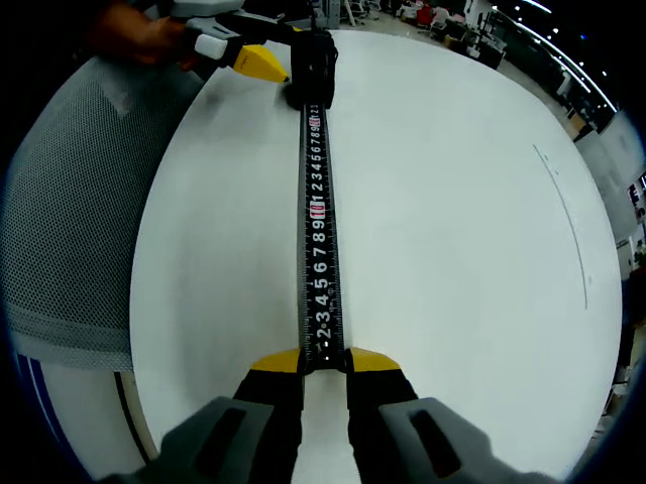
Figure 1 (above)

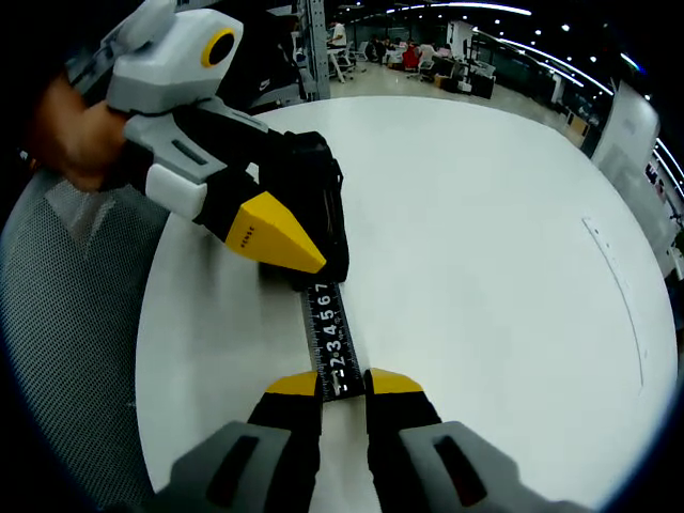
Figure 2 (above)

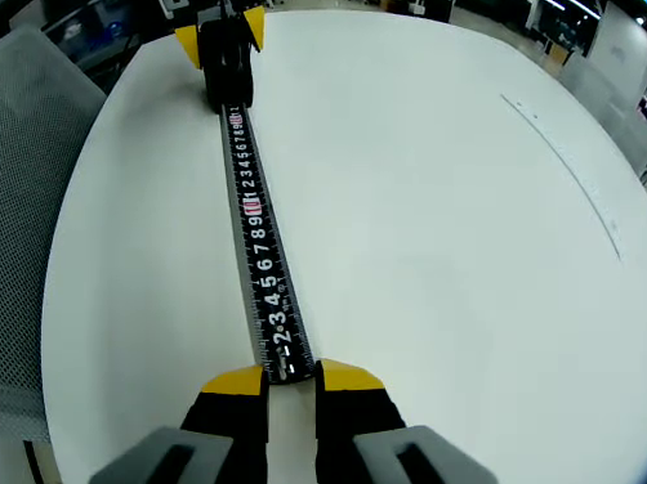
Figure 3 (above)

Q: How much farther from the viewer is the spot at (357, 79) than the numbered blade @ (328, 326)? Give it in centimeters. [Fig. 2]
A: 317.6 centimeters
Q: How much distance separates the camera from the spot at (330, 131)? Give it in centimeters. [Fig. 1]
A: 18.6 centimeters
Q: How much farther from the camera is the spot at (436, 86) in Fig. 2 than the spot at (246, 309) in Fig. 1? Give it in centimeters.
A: 299.3 centimeters
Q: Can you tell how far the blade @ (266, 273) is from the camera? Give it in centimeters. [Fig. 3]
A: 14.1 centimeters
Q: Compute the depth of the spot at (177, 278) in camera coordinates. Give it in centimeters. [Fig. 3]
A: 14.6 centimeters
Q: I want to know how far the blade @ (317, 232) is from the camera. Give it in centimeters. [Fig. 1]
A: 14.0 centimeters
